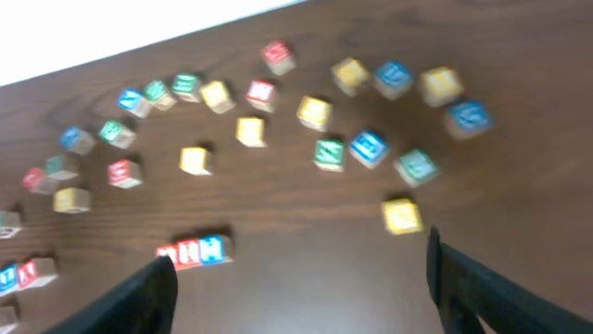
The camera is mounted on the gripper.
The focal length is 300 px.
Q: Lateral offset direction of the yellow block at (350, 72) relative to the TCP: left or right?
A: Right.
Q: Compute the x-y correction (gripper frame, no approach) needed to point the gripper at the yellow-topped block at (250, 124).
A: It's 6.0 cm left and 4.7 cm down in the gripper's frame.
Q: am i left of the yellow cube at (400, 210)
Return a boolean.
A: true
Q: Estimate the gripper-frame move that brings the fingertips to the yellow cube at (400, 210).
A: The TCP reaches the yellow cube at (400, 210) after a tool-frame translation of 12.0 cm right, 11.7 cm down and 21.9 cm forward.
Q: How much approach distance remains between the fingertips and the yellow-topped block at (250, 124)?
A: 31.8 cm.
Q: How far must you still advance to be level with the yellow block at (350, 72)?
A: 33.9 cm in the pointing direction.
